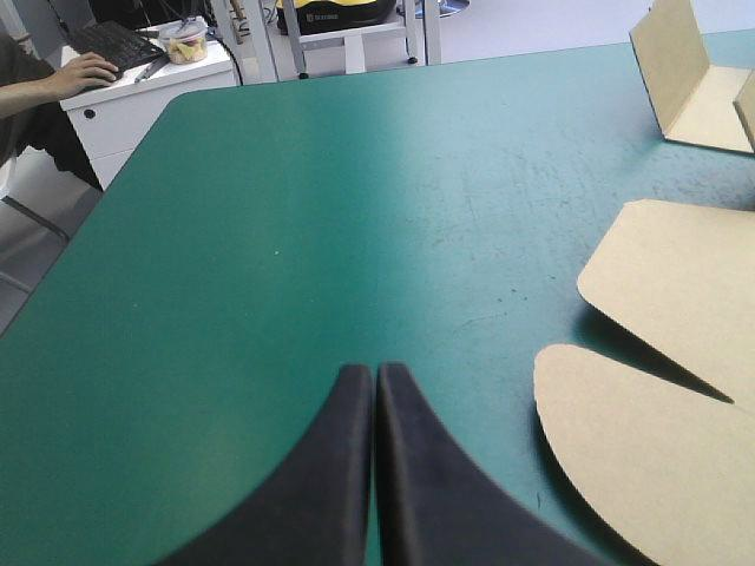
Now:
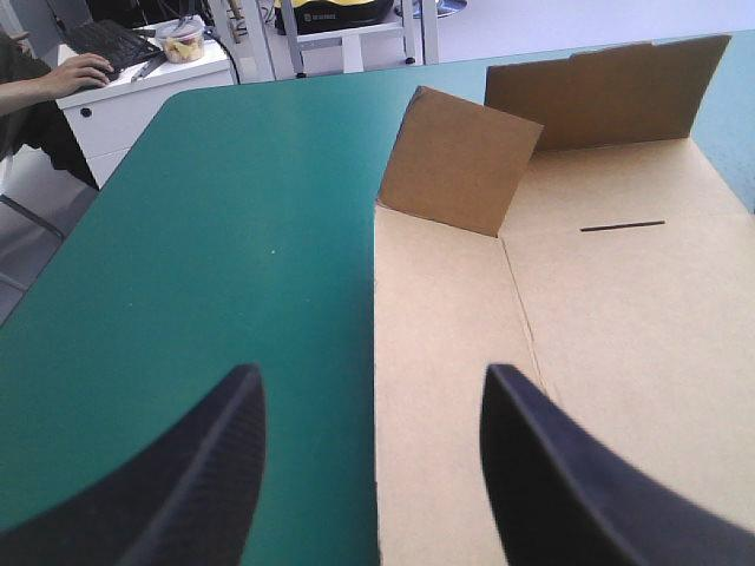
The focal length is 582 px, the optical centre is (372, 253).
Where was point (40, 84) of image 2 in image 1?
[44, 85]
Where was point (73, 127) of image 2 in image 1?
[77, 129]
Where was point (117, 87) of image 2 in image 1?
[121, 88]
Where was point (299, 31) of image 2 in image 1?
[301, 31]
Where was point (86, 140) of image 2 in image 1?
[90, 141]
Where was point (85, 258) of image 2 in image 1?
[90, 259]
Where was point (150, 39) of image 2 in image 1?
[153, 40]
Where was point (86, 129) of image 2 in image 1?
[90, 130]
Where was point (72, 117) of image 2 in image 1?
[75, 118]
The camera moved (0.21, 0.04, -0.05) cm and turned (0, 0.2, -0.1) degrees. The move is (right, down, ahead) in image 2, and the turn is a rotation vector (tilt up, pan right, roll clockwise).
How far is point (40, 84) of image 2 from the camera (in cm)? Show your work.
In image 1: (44, 85)
Lens distortion: small
Corrected for the turn = (44, 85) rotated by (0, -0.2, 0.1) degrees = (42, 84)
Shift in x = 42 - 40 = 2 px, too small to triangulate
Depth by eye ~ 123.4 cm
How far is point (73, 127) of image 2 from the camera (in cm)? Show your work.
In image 1: (77, 129)
Lens distortion: small
Corrected for the turn = (77, 129) rotated by (0, -0.2, 0.1) degrees = (75, 128)
Shift in x = 75 - 73 = 2 px, too small to triangulate
Depth by eye ~ 132.4 cm
